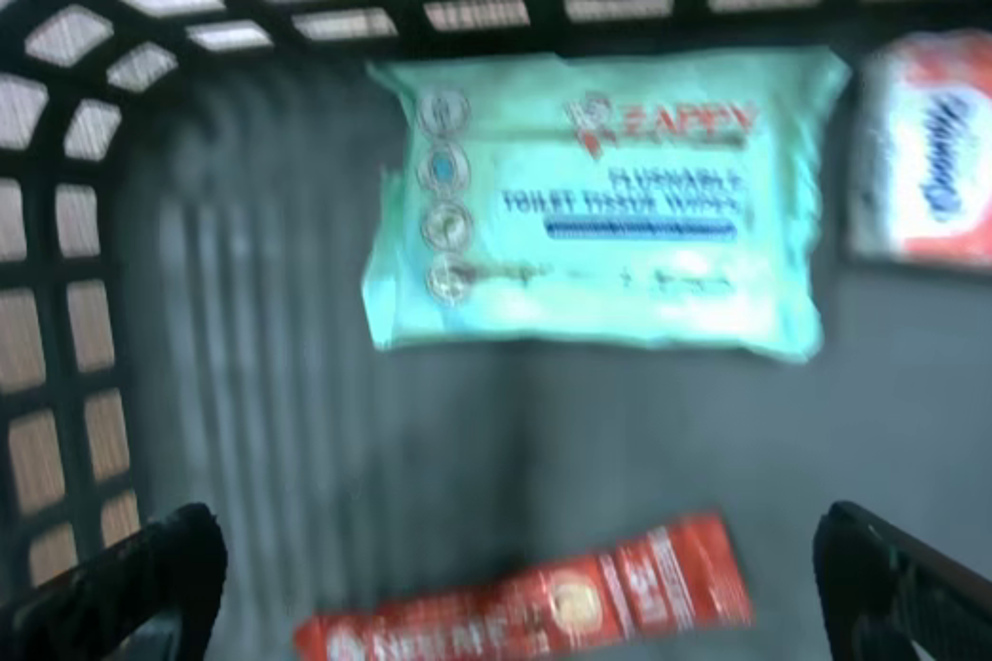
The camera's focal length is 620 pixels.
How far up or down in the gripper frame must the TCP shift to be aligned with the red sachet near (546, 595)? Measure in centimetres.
9.5 centimetres down
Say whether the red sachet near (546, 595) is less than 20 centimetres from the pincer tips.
yes
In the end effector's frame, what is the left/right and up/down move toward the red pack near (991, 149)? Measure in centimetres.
11.2 centimetres right, 4.5 centimetres up
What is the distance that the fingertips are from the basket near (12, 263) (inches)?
6.8 inches
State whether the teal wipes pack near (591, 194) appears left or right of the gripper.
right
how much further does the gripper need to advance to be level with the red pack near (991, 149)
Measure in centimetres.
8.0 centimetres
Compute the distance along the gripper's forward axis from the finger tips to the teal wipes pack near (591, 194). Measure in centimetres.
9.0 centimetres
